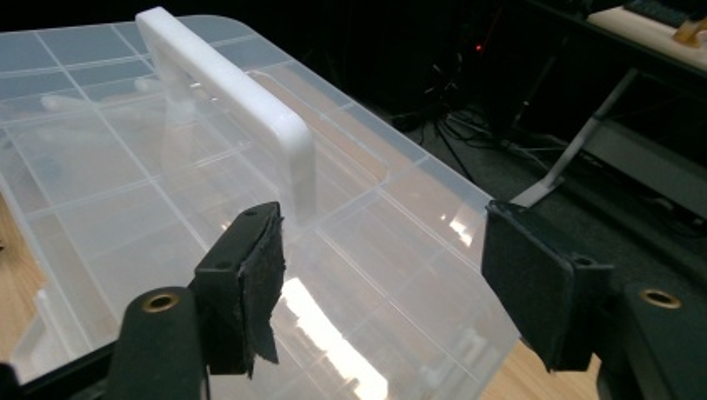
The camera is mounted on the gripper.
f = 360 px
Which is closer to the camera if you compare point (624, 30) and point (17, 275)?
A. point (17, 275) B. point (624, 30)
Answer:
A
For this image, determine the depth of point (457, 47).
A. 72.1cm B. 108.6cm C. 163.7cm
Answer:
C
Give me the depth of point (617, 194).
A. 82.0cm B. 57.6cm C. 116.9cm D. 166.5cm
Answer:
D
